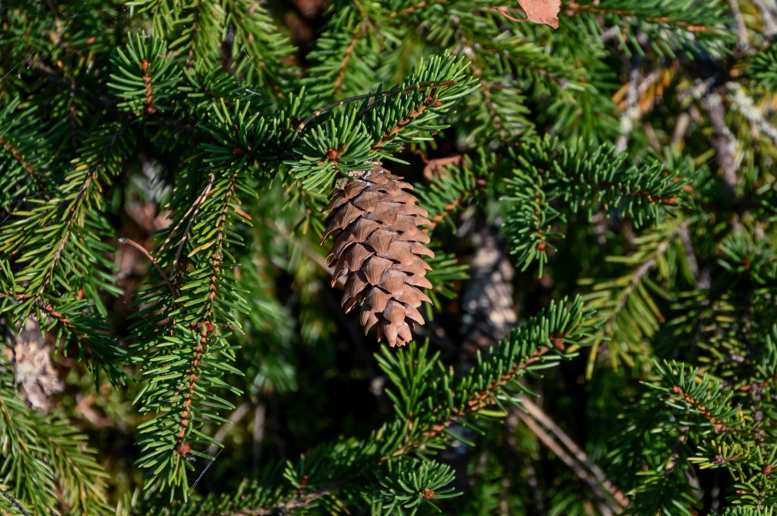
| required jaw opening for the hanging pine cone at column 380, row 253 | 4 centimeters. |
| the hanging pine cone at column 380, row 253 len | 8 centimeters. |
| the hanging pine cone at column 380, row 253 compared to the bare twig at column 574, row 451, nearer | The hanging pine cone. |
